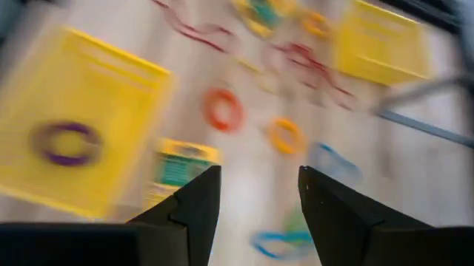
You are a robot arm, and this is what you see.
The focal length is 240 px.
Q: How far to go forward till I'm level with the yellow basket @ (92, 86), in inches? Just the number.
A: 7.1
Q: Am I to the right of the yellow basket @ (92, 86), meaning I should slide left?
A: Yep.
